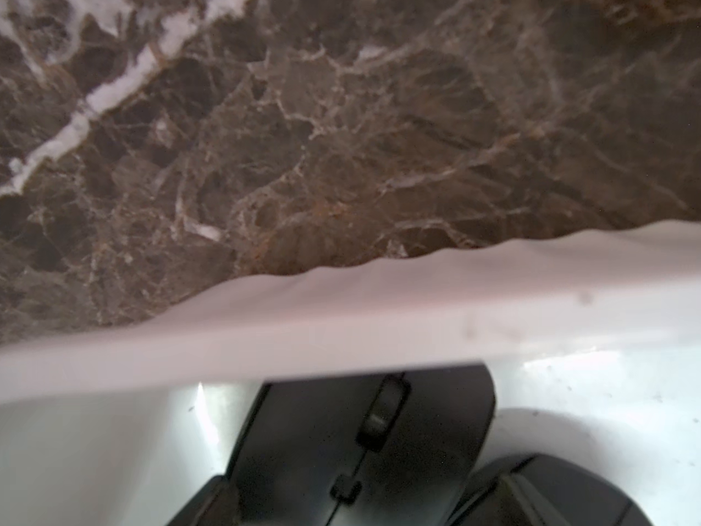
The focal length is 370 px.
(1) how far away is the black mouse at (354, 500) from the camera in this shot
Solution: 3.3in
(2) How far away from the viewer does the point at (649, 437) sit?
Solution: 3.7in
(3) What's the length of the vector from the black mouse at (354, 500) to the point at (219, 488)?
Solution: 1.2in
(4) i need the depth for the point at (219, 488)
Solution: 3.3in
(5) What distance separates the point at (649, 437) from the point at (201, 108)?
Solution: 5.6in
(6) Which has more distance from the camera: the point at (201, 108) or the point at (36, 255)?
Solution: The point at (36, 255)
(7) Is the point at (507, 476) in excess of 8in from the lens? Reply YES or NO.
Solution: NO
